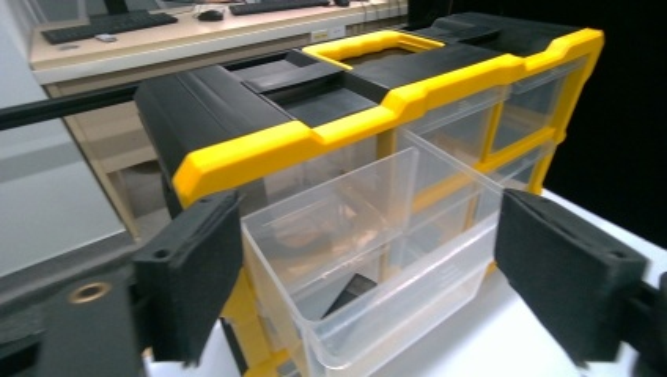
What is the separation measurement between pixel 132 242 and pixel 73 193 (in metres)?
0.306

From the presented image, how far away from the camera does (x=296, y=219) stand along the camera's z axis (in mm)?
185

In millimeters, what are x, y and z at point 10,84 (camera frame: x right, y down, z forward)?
(-928, -300, 972)

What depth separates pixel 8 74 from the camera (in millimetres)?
962

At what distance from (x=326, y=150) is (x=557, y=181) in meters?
1.114

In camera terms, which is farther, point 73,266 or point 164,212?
point 164,212

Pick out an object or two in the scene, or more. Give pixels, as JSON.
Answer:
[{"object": "clear drawer", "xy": [346, 228]}]

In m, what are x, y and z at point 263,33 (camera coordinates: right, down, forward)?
(-0.262, -0.572, 1.255)

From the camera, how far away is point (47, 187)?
1.146 metres

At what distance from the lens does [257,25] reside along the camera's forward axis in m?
1.261

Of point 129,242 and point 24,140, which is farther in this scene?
point 129,242

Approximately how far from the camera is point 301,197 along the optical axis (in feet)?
0.579

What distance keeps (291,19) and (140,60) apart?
56.3cm

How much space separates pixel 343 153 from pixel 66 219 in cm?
142.2

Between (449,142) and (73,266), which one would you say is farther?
(73,266)

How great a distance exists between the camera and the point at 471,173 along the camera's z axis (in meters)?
0.179

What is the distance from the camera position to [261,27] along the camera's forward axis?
1.262m

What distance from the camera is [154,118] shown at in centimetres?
20.7
